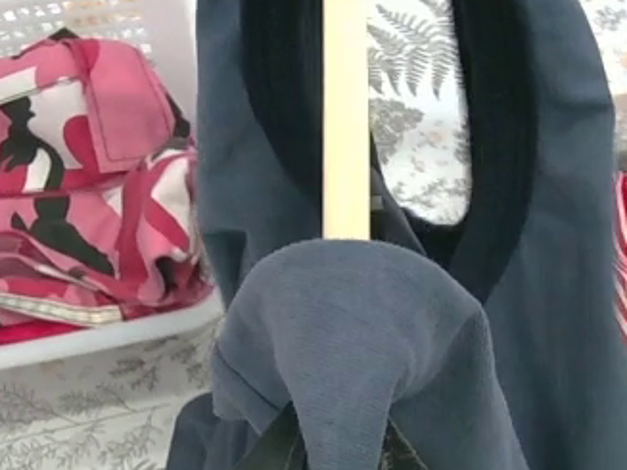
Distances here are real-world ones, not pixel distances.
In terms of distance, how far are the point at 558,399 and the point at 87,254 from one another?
0.378 m

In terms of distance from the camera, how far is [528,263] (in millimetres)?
190

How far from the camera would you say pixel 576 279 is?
188mm

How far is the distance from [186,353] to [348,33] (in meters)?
0.428

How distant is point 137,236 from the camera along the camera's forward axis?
1.430ft

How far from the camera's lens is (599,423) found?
7.76 inches

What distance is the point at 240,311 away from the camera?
127mm

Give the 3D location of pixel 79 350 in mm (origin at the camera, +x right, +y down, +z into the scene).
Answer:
(-133, 66, 429)

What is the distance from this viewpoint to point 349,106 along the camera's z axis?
125 millimetres

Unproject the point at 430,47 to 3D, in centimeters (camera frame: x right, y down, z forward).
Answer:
(9.5, -15.0, 62.5)

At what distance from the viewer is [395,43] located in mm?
629

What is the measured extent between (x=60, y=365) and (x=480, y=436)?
1.473 feet

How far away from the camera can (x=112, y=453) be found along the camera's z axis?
0.504m

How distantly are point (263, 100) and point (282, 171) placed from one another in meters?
0.017

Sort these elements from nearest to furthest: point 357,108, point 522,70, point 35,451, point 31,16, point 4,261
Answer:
point 357,108 → point 522,70 → point 4,261 → point 35,451 → point 31,16

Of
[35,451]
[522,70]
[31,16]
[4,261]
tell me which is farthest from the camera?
[31,16]

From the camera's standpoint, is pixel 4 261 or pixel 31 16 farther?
pixel 31 16

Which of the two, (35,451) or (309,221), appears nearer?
(309,221)

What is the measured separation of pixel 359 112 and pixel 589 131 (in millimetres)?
81

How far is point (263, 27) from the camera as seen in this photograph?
18.1 cm

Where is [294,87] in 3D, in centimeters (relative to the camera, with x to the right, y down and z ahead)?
(-0.4, -3.4, 18.4)

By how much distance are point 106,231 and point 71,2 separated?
160 millimetres

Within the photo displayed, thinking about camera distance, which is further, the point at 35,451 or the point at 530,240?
the point at 35,451
